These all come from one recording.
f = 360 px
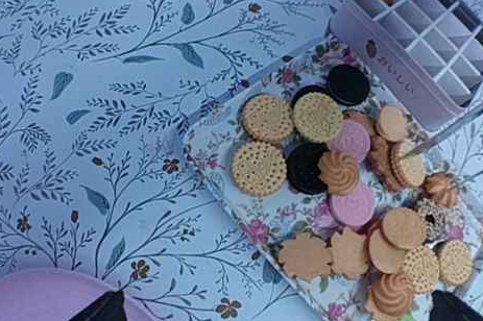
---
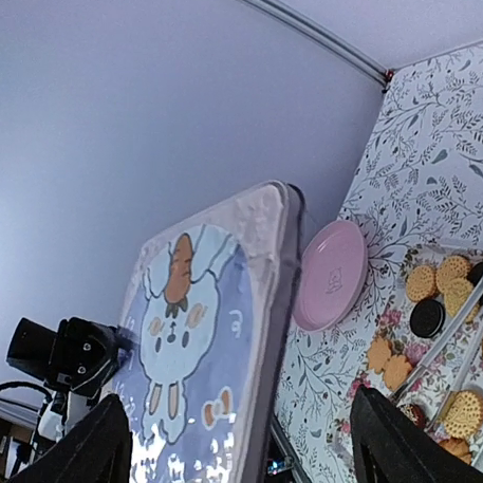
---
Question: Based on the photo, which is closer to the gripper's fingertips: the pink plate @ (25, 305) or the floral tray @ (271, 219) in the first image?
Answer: the floral tray

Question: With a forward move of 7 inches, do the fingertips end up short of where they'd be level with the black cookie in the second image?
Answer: yes

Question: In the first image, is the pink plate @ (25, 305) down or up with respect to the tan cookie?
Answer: down

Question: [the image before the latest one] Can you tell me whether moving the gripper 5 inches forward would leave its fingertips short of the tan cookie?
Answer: yes

